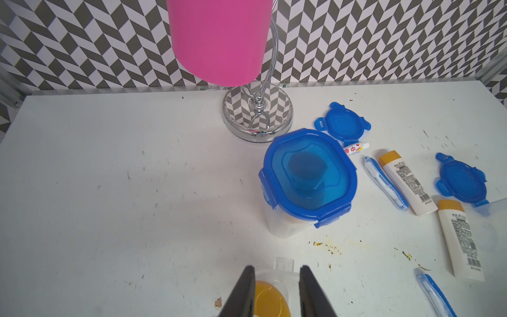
[request] How far should the end effector advance along its axis to be level with the blue lid at pixel (x=307, y=174) (inches)?
[reply] 3.3 in
[request] tool tip to the yellow-orange cap at pixel (x=391, y=155), distance please
[inches]
[reply] 13.7 in
[request] How far in front of the tool tip does the white bottle at pixel (x=398, y=172) sit along the gripper's pointing direction, ignoring sideways offset (inches)?
[reply] 8.9 in
[request] What's the lateral misalignment of the blue lid at pixel (x=307, y=174) relative to the jaws (inches)?
[reply] right by 1.4 in
[request] To get my fingers lined up with the white bottle at pixel (x=398, y=172), which way and how far do I move sideways (inches)?
[reply] right by 9.3 in
[request] From the camera's perspective on the wrist, up or down to point at the blue lid at pixel (x=307, y=174)?
[reply] up
